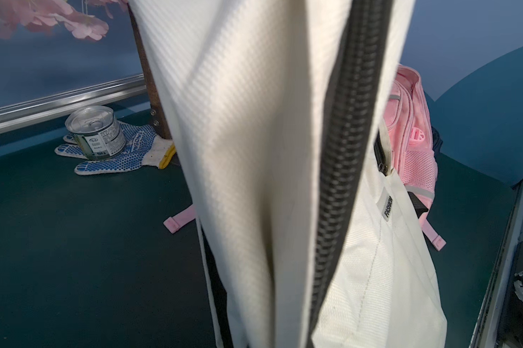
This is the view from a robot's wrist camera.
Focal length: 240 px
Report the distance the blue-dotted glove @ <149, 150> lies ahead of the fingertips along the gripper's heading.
The blue-dotted glove @ <149, 150>: 332mm.
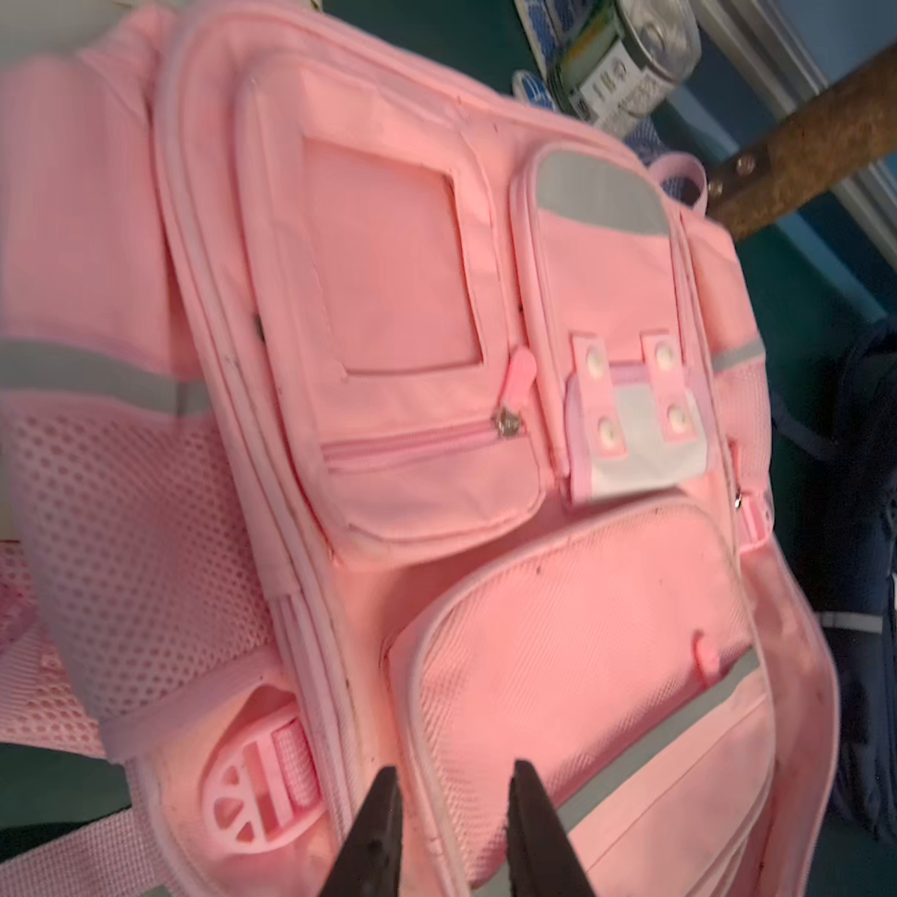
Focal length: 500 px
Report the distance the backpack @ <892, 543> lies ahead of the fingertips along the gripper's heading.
The backpack @ <892, 543>: 257mm.
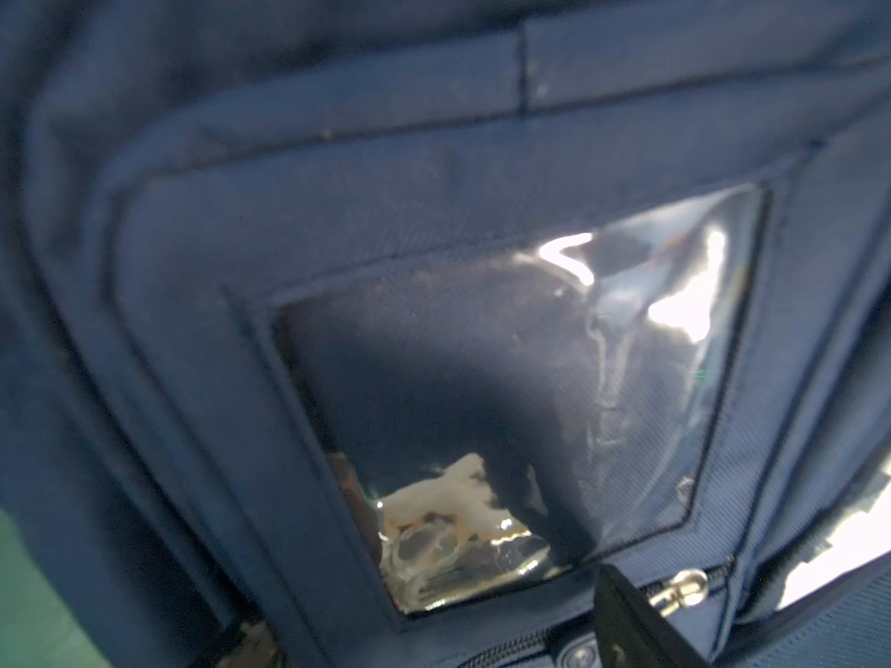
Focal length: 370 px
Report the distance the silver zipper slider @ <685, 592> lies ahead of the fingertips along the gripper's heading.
The silver zipper slider @ <685, 592>: 10mm.
